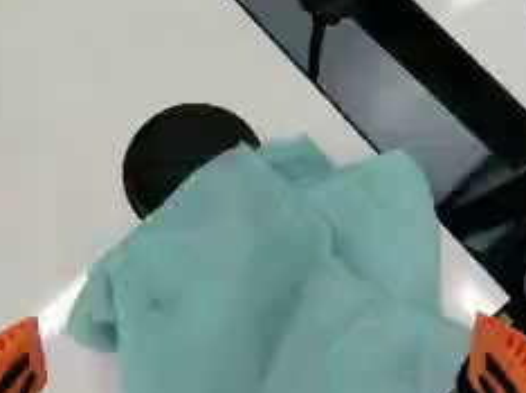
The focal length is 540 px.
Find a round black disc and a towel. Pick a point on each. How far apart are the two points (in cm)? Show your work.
Round black disc: at (187, 151), depth ≈ 33.4 cm
Towel: at (270, 349), depth ≈ 27.6 cm
Offset across the image ≈ 11.9 cm
Depth offset = 33.4 - 27.6 = 5.8 cm
Distance = √(offset across the image² + depth offset²) = √(11.9² + 5.8²) = 13.2 cm
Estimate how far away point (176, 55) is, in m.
0.348
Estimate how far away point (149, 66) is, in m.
0.346
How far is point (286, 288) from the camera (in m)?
0.278
